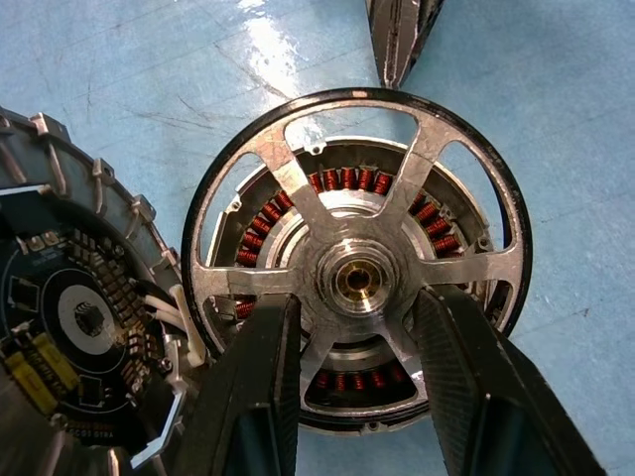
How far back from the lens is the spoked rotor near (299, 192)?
91 mm
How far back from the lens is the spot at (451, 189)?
106 mm
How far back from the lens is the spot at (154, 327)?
108 mm
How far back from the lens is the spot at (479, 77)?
160 mm
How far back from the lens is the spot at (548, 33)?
159 mm
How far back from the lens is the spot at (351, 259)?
90 mm
